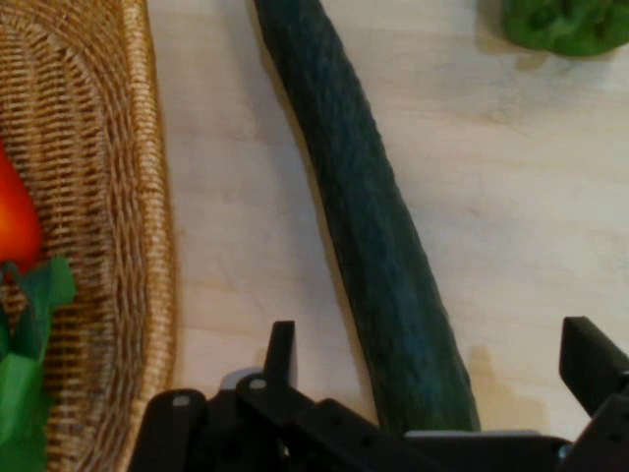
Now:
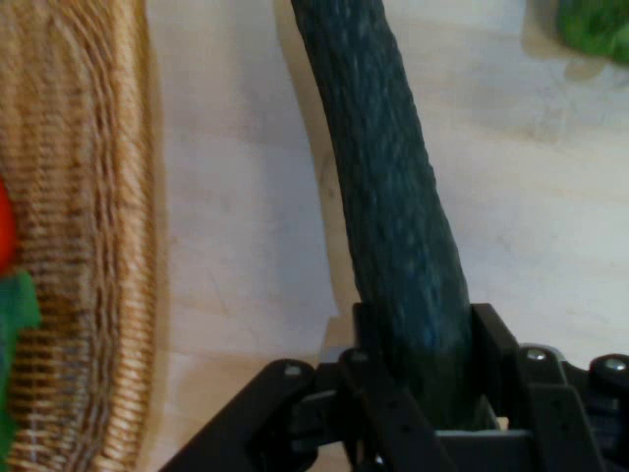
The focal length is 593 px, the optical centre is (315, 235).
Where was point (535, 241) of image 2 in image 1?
[498, 209]
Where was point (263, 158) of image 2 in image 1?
[258, 154]
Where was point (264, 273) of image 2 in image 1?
[265, 254]
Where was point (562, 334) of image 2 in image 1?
[528, 286]
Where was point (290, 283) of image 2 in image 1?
[289, 261]
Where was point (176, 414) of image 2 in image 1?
[194, 383]
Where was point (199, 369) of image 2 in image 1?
[212, 342]
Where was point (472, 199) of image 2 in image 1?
[442, 176]
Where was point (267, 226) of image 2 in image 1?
[265, 213]
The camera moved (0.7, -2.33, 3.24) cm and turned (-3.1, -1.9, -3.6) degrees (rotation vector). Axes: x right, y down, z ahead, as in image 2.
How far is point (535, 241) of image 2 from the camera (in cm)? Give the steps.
Match in image 1: (498, 209)
Lens distortion: small
With the camera's turn undone = (498, 209) rotated by (3.1, 1.9, 3.6) degrees = (523, 189)
Parallax in y = 189 - 241 = -52 px
Pixels from centre = 189 - 235 = -46 px
Depth = (focal length × move down - pixels from centre × move ahead) / parallax = (593 × (-2.33) - (-46) × 3.24) / (-52) = (-1381.69 - (-149.04)) / (-52) = -1232.65 / (-52) = 23.7 cm
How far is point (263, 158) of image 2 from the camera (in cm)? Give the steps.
Match in image 1: (258, 154)
Lens distortion: small
With the camera's turn undone = (258, 154) rotated by (3.1, 1.9, 3.6) degrees = (284, 118)
Parallax in y = 118 - 158 = -40 px
Pixels from centre = 118 - 235 = -117 px
Depth = (focal length × move down - pixels from centre × move ahead) / parallax = (593 × (-2.33) - (-117) × 3.24) / (-40) = (-1381.69 - (-379.08)) / (-40) = -1002.61 / (-40) = 25.1 cm
